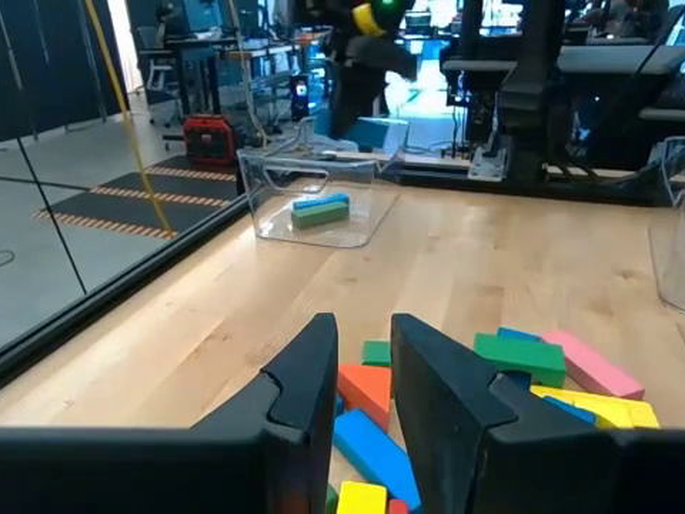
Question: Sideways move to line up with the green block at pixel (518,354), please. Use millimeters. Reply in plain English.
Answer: Measured left/right from the fingertips, the green block at pixel (518,354) sits 128 mm right.

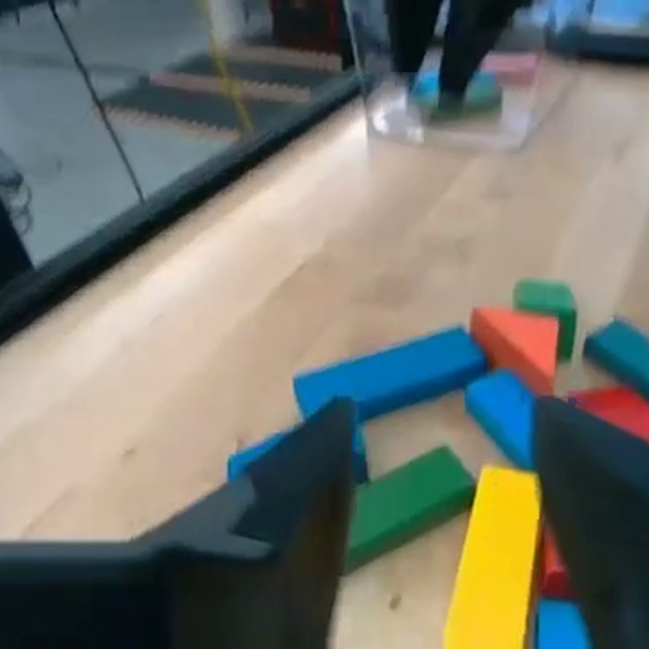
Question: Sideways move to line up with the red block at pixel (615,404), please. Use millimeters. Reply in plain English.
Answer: Measured left/right from the fingertips, the red block at pixel (615,404) sits 91 mm right.

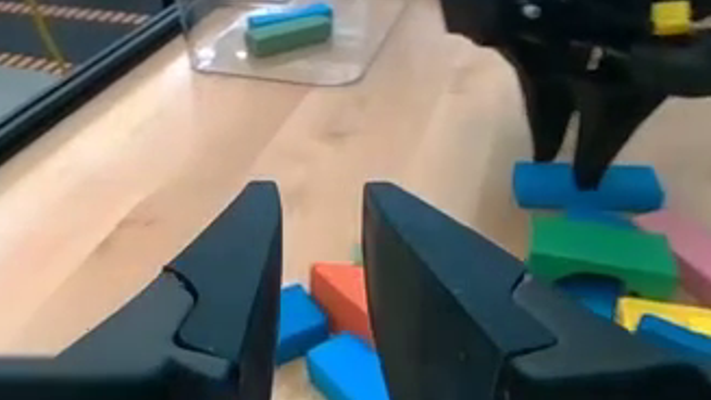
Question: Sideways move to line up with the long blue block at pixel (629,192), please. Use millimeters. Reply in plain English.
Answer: Measured left/right from the fingertips, the long blue block at pixel (629,192) sits 189 mm right.

